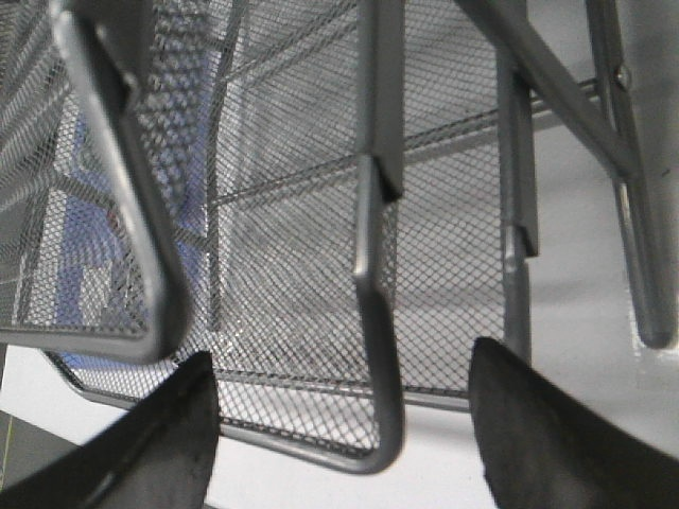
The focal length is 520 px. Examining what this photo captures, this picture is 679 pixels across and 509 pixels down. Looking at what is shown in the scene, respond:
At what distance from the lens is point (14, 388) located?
62.0 cm

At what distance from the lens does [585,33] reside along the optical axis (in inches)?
7.81

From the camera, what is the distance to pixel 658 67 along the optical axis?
18.4 cm

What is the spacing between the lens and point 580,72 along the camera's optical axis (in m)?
0.197

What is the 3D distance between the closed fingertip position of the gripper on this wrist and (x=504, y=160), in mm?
70

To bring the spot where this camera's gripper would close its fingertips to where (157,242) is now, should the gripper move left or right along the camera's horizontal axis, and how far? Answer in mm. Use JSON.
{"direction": "left", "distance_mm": 30}

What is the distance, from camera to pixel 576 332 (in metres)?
0.188

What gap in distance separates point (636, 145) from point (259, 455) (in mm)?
244

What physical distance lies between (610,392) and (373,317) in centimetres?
12.2

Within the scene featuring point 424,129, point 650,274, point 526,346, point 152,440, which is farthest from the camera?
point 424,129

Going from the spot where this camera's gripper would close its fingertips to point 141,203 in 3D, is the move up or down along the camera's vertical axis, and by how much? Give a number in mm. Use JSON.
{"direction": "up", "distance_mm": 38}

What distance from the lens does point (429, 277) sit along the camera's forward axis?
23.6 centimetres

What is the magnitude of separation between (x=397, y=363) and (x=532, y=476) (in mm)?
31

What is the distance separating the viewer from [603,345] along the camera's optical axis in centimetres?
18.1

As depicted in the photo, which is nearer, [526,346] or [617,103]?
[526,346]

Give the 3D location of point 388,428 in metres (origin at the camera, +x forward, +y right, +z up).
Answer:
(0.111, 0.010, -0.039)

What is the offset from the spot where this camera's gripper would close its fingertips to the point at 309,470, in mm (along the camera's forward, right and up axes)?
(154, -19, -86)

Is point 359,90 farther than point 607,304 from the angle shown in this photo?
No

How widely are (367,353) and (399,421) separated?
0.061ft

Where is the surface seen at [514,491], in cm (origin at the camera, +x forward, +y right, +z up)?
(9.3, 3.0, -4.4)

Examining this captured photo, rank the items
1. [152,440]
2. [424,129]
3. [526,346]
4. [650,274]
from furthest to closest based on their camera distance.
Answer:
[424,129] > [650,274] > [526,346] > [152,440]

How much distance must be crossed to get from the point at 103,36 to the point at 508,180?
9.8 centimetres

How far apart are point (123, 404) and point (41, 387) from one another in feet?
1.217

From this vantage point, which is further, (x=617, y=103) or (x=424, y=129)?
(x=424, y=129)

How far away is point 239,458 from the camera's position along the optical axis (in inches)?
12.16

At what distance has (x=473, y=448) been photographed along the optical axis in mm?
210

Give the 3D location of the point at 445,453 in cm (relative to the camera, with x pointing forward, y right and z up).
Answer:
(21.9, 4.2, -8.8)
